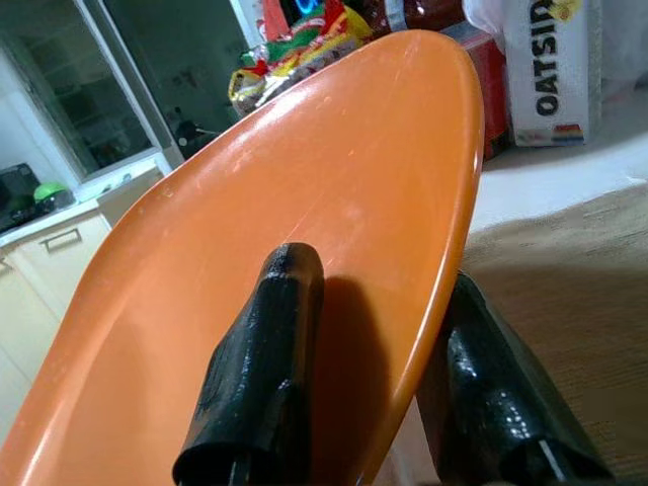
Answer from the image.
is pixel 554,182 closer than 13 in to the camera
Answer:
yes
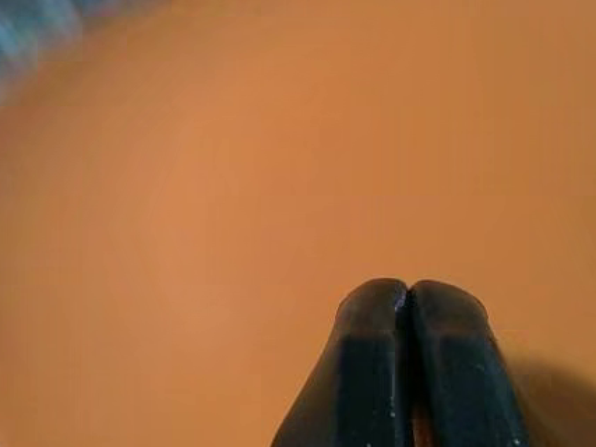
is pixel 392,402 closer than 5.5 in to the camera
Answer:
yes
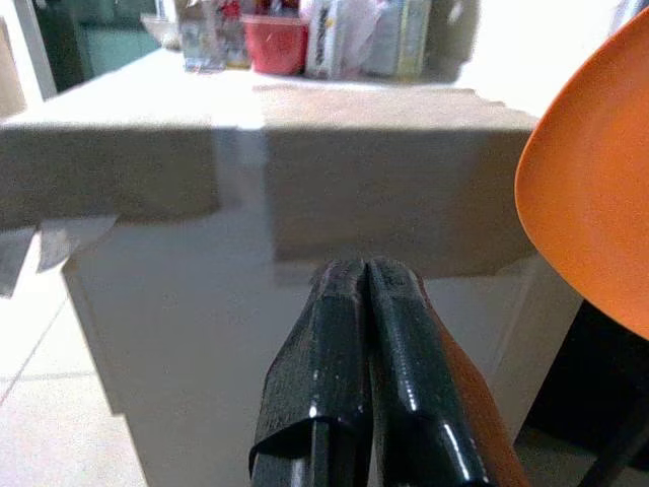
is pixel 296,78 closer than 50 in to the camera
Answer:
yes
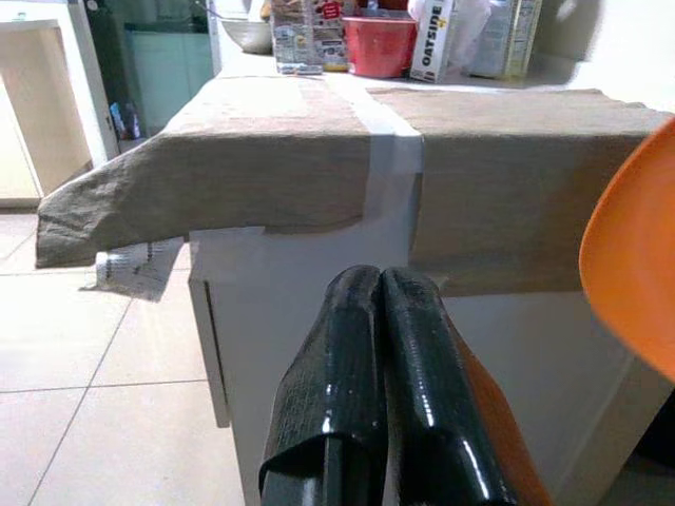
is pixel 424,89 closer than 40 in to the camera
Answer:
yes
